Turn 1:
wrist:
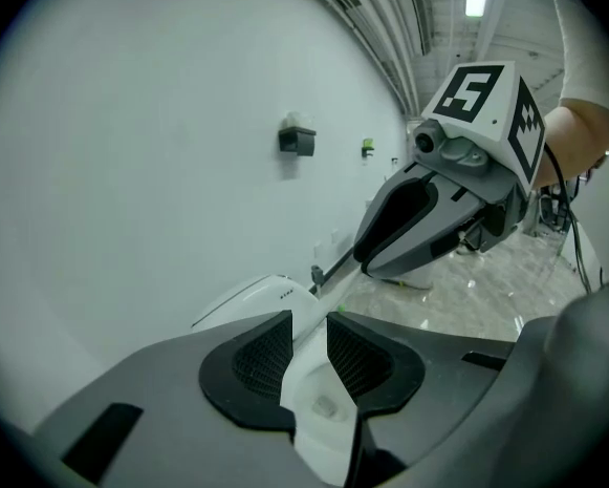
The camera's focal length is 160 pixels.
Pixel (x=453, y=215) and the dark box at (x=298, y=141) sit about 74 centimetres from each other.
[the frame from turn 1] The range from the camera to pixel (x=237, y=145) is 53 centimetres.
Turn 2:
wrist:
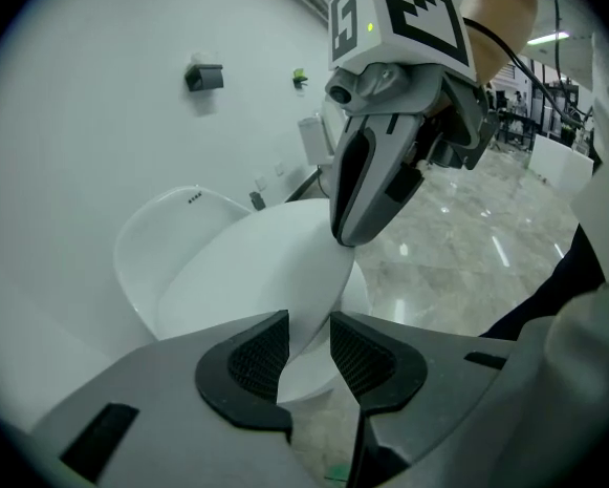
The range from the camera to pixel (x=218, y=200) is 45 centimetres.
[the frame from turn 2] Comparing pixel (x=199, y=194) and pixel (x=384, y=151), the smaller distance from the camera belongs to pixel (x=384, y=151).
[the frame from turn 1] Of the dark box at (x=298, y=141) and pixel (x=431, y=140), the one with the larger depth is the dark box at (x=298, y=141).
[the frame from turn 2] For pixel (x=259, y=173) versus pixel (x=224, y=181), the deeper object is pixel (x=259, y=173).
